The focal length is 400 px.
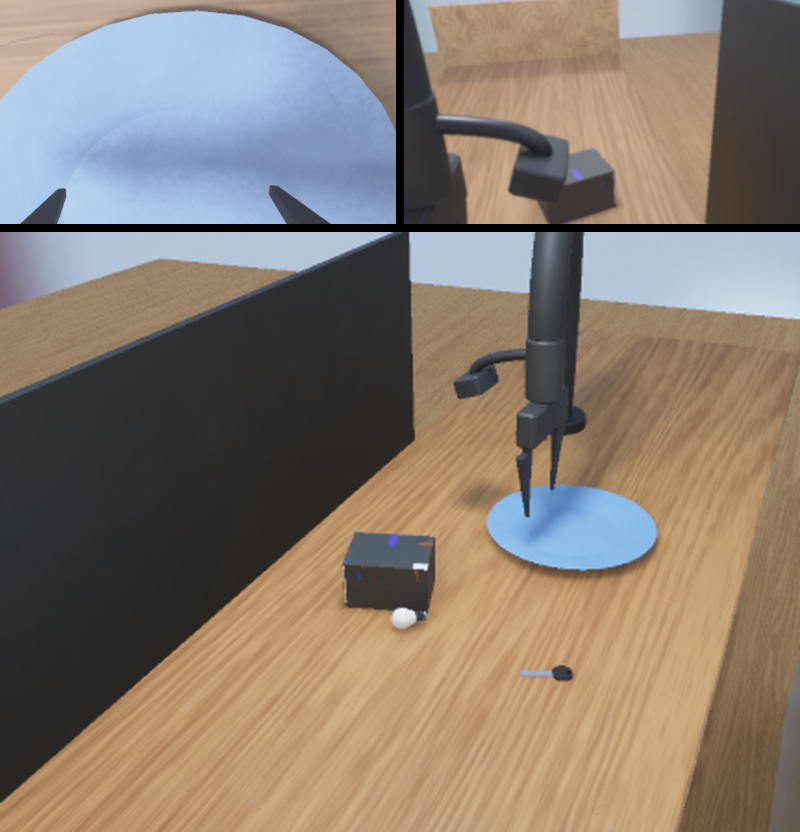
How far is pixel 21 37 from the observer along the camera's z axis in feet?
0.558

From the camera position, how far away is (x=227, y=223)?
0.212m

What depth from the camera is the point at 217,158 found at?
19.8cm

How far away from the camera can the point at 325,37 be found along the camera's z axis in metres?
0.188

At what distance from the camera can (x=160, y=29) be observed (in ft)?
0.534

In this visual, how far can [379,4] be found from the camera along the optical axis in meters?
0.186
